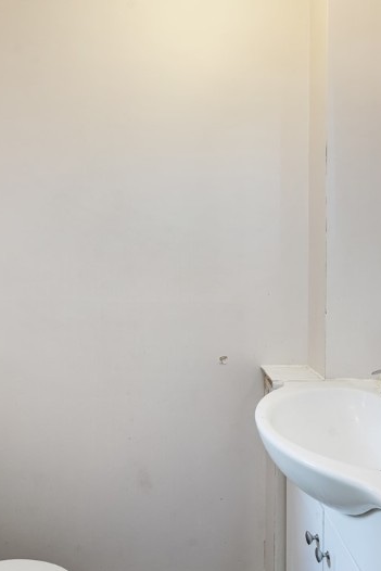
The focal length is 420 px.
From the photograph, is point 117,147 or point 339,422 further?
point 117,147

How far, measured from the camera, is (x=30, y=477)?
1.52 metres

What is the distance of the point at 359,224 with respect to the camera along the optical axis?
1.34m

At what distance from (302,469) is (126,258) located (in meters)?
0.93

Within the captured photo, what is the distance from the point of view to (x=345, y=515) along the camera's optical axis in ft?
2.73

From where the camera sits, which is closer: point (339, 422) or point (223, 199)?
point (339, 422)

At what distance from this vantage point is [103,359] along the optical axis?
1498 mm

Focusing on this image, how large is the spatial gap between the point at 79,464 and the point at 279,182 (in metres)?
1.23

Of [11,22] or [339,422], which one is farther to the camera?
[11,22]

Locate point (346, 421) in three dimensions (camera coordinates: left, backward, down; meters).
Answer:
(-0.42, -1.14, 0.36)

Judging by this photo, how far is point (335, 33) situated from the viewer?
50.7 inches

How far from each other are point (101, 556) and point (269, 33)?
6.41 ft

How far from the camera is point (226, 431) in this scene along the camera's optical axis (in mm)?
1517

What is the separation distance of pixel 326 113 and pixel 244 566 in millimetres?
1589

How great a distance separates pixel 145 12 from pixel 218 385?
134cm

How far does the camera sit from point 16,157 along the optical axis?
4.76ft

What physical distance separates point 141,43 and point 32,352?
116cm

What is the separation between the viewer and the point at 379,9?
4.22 ft

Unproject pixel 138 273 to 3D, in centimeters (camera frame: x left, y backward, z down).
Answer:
(19, -148, -5)

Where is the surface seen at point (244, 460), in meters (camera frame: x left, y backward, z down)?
(-0.19, -1.53, 0.63)

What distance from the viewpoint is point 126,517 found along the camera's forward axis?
5.01ft
